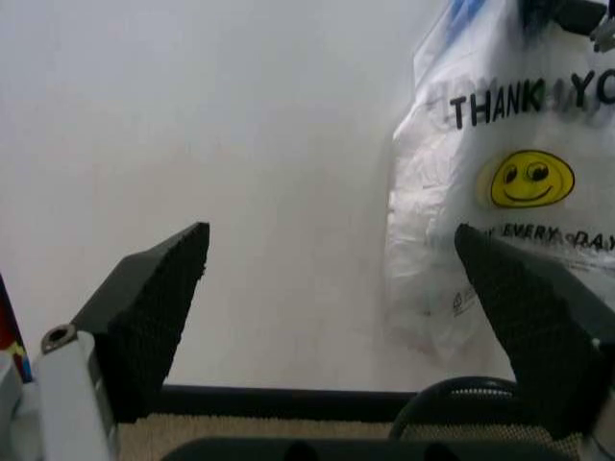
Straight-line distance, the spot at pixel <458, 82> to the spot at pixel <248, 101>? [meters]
roughly 0.270m
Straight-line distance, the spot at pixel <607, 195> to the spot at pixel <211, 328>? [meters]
roughly 0.564m
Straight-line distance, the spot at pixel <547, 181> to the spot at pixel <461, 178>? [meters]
roughly 0.121m
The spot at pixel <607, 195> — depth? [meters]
roughly 0.368m
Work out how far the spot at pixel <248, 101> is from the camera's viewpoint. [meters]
roughly 0.423m
